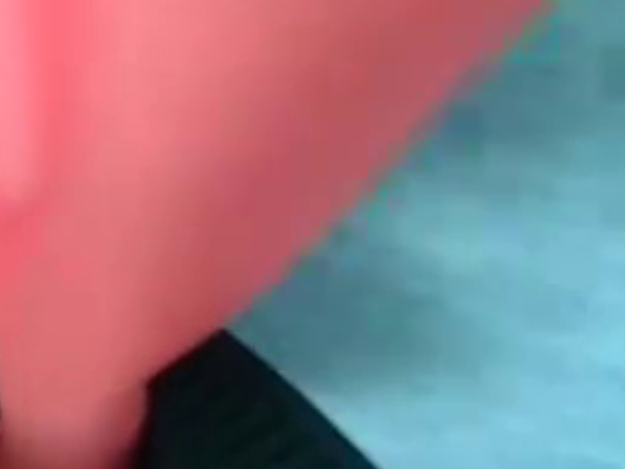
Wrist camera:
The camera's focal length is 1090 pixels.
Prompt: For this image, determine the depth of the spot at x=491, y=63. Give it in cm. Tell me briefly.
Response: The estimated depth of the spot at x=491, y=63 from the camera is 12 centimeters.

Prompt: For this image, determine the depth of the spot at x=210, y=450. Give it in cm. Tell me briefly.
Response: The estimated depth of the spot at x=210, y=450 from the camera is 10 centimeters.

Prompt: For this image, determine the depth of the spot at x=395, y=234. Give it in cm. Tell me briefly.
Response: The estimated depth of the spot at x=395, y=234 from the camera is 14 centimeters.

Prompt: For this image, determine the depth of the spot at x=373, y=371. Give it in cm. Tell me briefly.
Response: The estimated depth of the spot at x=373, y=371 from the camera is 16 centimeters.

Prompt: For this image, determine the depth of the spot at x=299, y=347. Give it in cm. Tell me briefly.
Response: The estimated depth of the spot at x=299, y=347 from the camera is 16 centimeters.

Prompt: For this image, determine the depth of the spot at x=162, y=359. Give it in cm. Tell me briefly.
Response: The estimated depth of the spot at x=162, y=359 from the camera is 12 centimeters.

Prompt: If I'm looking through this camera, how far away is the spot at x=400, y=419? Give it in cm. Tell me briefly.
Response: The estimated depth of the spot at x=400, y=419 from the camera is 17 centimeters.

Prompt: Based on this photo, what's the distance between the spot at x=395, y=234 and the spot at x=400, y=419? Give it in cm. Tell me briefly.
Response: The spot at x=395, y=234 and the spot at x=400, y=419 are 4 centimeters apart.

